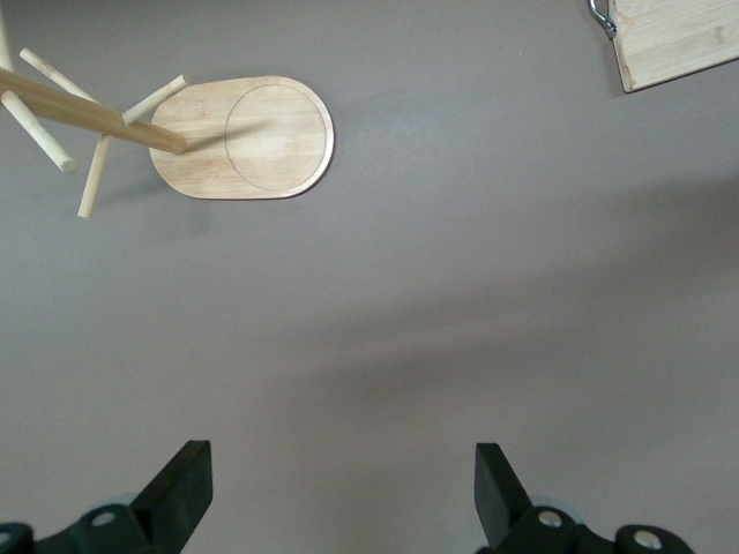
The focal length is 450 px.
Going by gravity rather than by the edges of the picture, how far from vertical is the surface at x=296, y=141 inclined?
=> 88°
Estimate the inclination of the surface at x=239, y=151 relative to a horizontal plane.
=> 1°
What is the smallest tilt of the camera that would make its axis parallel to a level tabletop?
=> 81°
